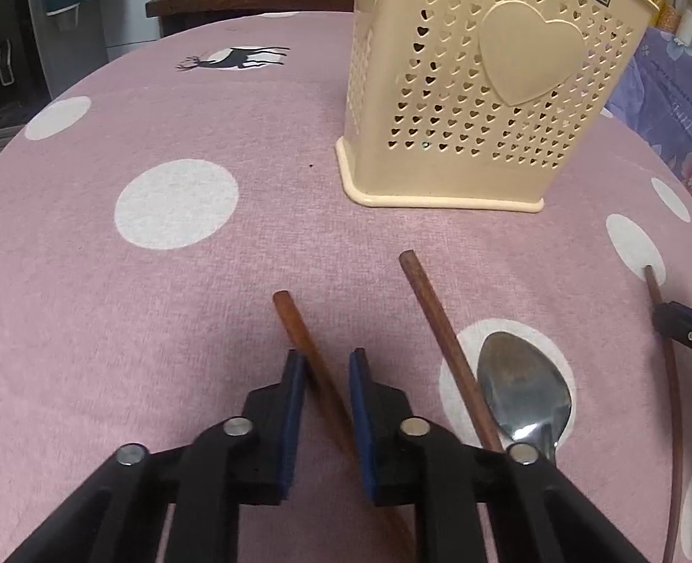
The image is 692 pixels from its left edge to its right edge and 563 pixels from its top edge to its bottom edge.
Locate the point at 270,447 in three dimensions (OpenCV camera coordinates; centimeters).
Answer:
(-1.6, 3.6, 7.0)

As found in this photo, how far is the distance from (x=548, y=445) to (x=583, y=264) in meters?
0.124

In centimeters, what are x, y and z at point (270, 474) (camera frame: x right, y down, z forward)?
(-1.4, 3.8, 6.2)

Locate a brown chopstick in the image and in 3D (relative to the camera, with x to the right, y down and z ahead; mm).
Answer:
(294, 327), at (-20, 18, 138)

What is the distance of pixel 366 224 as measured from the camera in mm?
176

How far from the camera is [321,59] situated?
0.292 meters

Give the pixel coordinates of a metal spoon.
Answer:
(523, 391)

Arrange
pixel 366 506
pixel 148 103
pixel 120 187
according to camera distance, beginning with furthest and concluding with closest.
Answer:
pixel 148 103 > pixel 120 187 > pixel 366 506

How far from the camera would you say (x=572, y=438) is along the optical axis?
124 mm

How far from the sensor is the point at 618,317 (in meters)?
0.165

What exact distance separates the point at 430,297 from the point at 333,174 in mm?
91

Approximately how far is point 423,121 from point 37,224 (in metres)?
0.219

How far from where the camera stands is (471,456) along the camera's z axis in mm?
69

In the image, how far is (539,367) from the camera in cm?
13.2

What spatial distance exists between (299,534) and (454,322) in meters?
0.106

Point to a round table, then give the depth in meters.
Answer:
[106, 298], 0.133 meters

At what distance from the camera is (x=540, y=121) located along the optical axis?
14.5 centimetres

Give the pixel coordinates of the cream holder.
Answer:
(493, 73)

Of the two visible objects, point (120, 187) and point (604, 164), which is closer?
point (120, 187)

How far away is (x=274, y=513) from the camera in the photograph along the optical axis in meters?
0.100

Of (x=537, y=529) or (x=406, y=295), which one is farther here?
(x=406, y=295)
